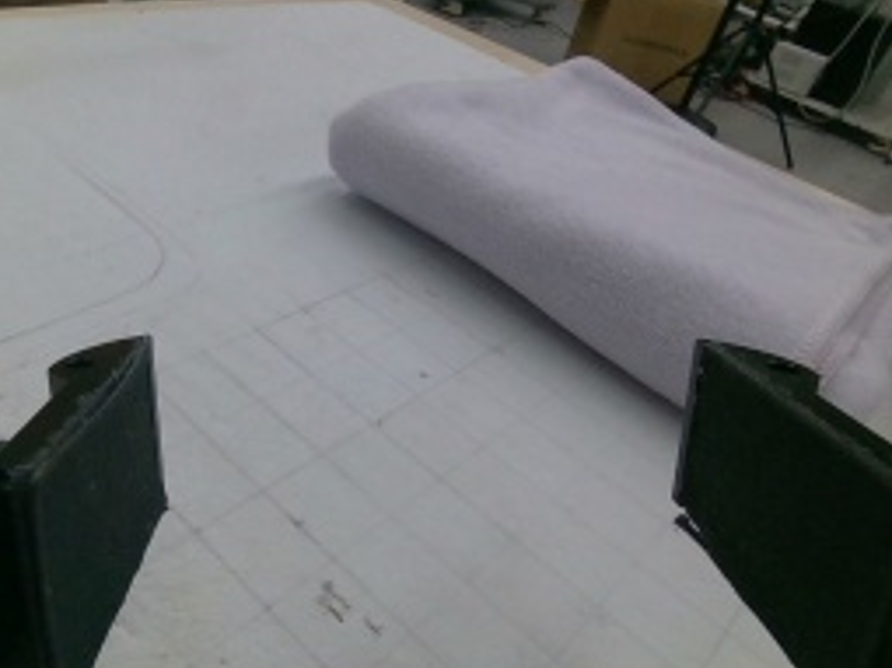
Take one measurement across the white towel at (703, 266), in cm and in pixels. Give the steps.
True size ≈ 18.6 cm
Edges: (375, 97), (888, 362)
Apparent size = √((888 - 375)² + (362 - 97)²) = 577 px
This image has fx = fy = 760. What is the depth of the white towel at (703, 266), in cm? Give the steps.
Distance from the camera = focal length · true size / apparent size = 760 · 18.6 / 577 = 24.5 cm
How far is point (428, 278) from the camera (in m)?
0.268
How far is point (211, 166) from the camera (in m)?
0.301
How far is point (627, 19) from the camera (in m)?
2.553
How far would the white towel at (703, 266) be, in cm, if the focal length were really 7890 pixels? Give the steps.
Distance from the camera = focal length · true size / apparent size = 7890 · 18.6 / 577 = 254.3 cm
